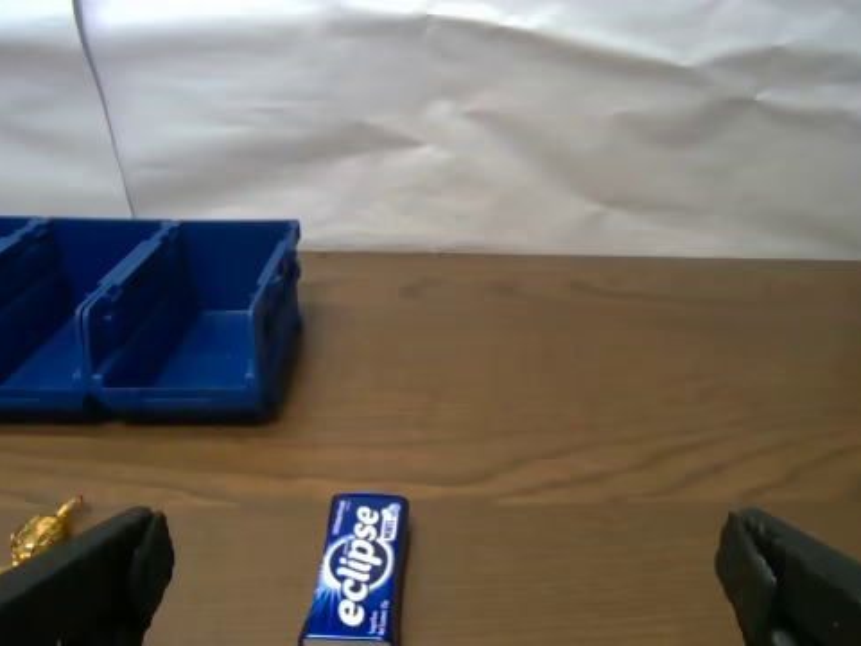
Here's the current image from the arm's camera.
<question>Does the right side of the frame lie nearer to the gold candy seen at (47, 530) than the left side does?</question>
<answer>no</answer>
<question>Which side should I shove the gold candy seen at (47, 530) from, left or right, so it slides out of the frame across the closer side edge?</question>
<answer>right</answer>
